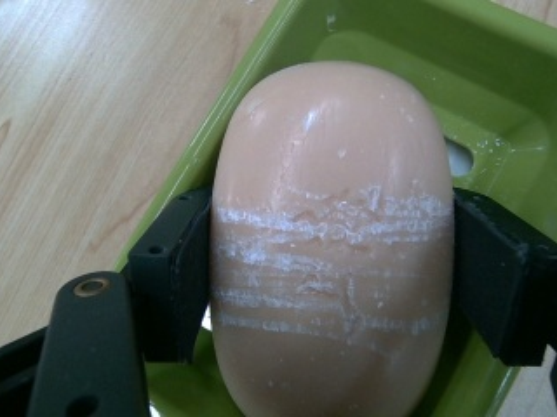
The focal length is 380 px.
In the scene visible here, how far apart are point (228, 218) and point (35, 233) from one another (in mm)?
101

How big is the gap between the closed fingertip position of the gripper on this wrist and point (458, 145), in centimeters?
4.8

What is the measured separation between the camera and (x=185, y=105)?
138 millimetres

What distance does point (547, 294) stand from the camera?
0.064 m

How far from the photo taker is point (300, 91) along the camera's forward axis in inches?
3.11

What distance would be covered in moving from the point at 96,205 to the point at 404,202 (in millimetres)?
112

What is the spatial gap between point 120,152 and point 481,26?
0.393 ft

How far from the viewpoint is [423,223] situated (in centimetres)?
7.3

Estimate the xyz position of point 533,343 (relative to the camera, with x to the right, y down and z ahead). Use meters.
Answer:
(0.047, 0.025, 0.067)

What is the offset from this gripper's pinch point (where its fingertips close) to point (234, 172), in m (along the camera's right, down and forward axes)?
(-0.022, -0.009, -0.032)

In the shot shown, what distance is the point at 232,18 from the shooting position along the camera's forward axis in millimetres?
140

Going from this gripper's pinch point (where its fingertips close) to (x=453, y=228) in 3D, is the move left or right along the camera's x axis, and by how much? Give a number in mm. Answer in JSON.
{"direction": "right", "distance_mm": 25}

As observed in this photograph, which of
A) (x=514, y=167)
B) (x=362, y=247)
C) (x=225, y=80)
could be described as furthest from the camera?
(x=225, y=80)

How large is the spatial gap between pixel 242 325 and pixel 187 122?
86mm

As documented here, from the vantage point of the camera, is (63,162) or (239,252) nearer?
(239,252)

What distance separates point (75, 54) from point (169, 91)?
0.142 ft

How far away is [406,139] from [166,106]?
9.6 cm

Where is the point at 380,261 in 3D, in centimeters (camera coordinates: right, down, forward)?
(1.9, 1.0, 7.1)

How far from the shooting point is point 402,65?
0.383 ft

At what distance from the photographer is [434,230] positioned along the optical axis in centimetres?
7.5

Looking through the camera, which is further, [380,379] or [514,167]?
[514,167]

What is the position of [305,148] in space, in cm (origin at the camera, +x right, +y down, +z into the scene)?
(0.5, -1.2, 7.4)

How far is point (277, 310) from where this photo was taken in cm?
7.3

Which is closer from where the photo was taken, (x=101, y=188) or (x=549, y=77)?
(x=549, y=77)

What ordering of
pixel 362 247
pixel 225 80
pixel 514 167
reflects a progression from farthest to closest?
pixel 225 80
pixel 514 167
pixel 362 247

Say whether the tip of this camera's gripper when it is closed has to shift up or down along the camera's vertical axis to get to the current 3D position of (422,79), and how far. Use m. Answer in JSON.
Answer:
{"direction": "up", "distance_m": 0.042}

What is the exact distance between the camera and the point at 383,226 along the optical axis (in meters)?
0.071
